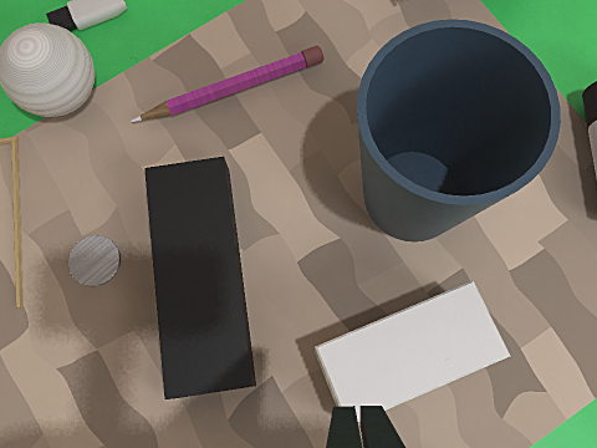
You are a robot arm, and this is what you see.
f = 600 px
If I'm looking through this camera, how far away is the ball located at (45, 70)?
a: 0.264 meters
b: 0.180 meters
a
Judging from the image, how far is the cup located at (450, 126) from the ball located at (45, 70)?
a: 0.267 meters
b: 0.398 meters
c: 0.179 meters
c
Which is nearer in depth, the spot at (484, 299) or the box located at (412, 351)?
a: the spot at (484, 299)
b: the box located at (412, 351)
b
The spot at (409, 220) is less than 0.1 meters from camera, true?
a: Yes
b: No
b
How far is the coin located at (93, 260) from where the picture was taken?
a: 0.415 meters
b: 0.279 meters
b
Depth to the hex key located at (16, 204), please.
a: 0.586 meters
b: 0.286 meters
b
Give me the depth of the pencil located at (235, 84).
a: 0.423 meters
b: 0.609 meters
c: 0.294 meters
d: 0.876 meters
c
